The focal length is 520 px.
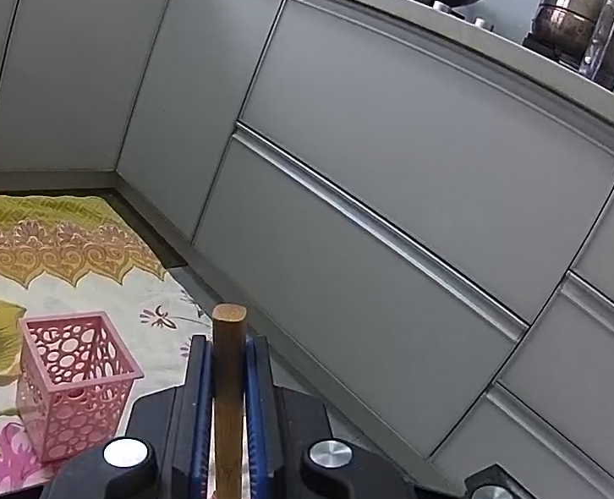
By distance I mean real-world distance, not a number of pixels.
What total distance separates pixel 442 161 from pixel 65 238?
1.955 ft

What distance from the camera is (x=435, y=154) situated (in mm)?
847

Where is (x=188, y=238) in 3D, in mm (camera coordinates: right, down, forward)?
(-291, -25, 1260)

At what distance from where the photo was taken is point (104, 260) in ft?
2.070

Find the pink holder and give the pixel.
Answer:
[73,382]

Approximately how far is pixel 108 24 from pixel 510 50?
93.0 cm

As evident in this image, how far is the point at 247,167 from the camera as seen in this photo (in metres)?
1.108

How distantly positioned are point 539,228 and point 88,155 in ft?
3.736

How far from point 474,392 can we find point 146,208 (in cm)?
95.4

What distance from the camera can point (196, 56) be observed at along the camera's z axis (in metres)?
1.168

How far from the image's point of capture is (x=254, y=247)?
1121 millimetres

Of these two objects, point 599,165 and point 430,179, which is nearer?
point 599,165

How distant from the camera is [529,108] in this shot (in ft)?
2.430

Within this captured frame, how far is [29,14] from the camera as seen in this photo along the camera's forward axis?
3.148 feet

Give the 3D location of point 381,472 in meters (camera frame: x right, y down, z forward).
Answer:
(0.013, 0.037, 0.080)

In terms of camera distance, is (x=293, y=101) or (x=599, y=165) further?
(x=293, y=101)

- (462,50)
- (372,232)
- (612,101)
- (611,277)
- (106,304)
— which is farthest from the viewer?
(372,232)

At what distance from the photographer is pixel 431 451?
0.898 metres
